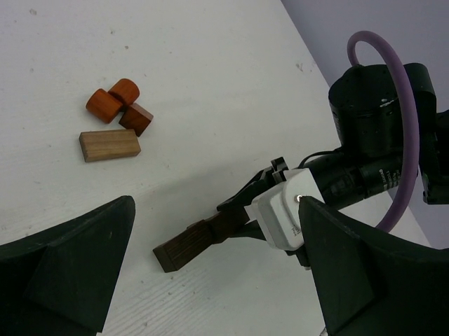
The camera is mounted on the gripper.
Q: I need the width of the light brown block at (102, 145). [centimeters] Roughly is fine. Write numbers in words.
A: three centimetres
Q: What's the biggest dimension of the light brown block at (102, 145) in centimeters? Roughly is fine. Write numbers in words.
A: six centimetres
